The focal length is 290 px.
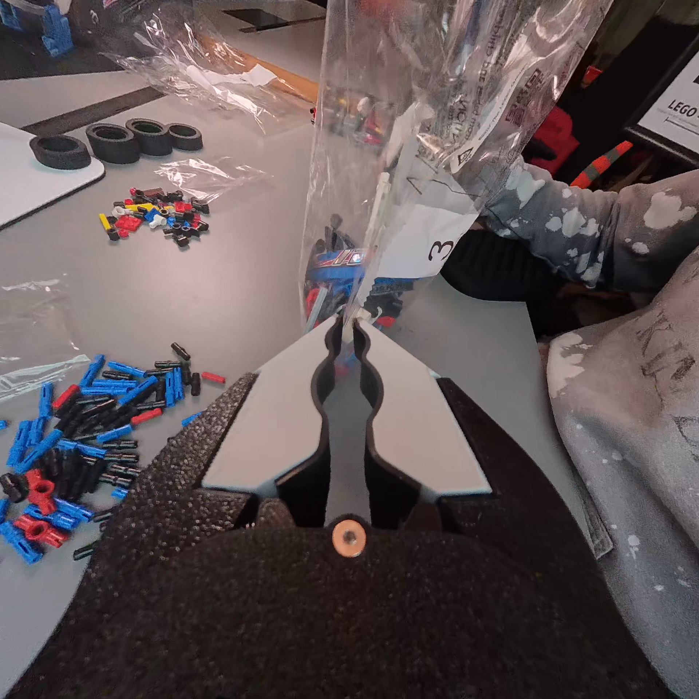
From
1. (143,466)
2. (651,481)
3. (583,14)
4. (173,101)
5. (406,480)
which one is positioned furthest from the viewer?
(173,101)

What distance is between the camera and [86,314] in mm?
213

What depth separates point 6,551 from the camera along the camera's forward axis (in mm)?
136

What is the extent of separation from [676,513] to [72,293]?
1.431ft

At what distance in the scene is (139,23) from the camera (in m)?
0.45

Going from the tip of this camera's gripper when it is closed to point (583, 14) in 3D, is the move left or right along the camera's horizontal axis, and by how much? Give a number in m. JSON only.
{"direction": "right", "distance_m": 0.075}

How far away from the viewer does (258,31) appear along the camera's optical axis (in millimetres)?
724

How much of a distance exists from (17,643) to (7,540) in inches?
1.64

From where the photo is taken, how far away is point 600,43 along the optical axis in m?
4.14

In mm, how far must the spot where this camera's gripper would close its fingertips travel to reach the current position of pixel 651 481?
227

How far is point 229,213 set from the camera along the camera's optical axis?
12.84 inches

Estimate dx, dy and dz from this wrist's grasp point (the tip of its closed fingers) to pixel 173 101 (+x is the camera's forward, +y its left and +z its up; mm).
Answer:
(297, 270, 366)

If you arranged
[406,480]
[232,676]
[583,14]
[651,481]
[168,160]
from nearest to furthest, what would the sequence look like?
[232,676] → [406,480] → [583,14] → [651,481] → [168,160]

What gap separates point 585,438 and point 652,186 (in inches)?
12.49

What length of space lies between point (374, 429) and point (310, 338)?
0.165 feet

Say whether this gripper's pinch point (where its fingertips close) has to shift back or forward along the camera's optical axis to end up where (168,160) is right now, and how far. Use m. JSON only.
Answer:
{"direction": "forward", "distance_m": 0.202}

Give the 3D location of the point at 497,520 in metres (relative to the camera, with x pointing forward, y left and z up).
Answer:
(0.058, -0.029, -0.034)

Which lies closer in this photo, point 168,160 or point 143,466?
point 143,466

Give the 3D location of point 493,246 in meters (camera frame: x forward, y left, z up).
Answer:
(0.402, -0.198, 0.142)

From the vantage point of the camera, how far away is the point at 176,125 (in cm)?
38.0

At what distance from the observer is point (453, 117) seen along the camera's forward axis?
102mm

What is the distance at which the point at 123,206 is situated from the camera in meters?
0.28

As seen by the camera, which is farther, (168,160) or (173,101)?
(173,101)

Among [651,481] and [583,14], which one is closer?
[583,14]

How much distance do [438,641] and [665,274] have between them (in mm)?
472

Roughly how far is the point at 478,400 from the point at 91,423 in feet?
0.93

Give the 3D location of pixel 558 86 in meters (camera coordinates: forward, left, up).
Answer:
(0.106, -0.075, 0.095)
